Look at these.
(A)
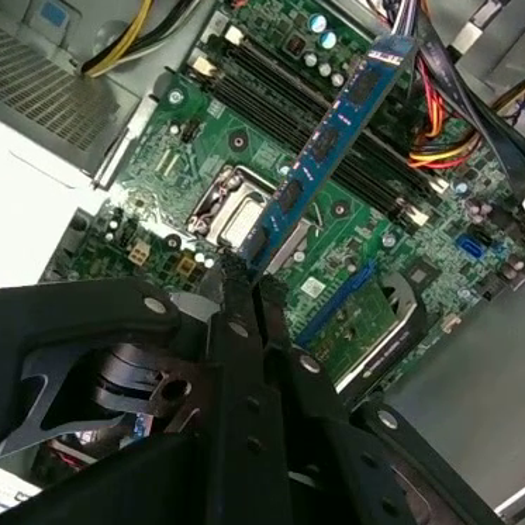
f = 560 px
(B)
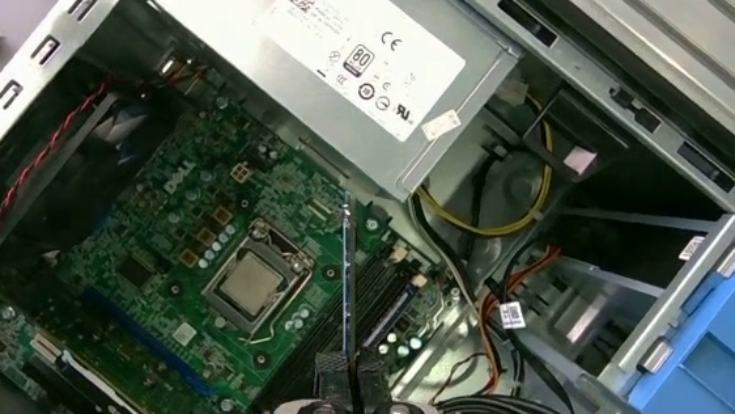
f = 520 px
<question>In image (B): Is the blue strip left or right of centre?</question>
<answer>left</answer>
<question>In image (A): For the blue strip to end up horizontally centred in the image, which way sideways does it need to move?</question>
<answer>left</answer>
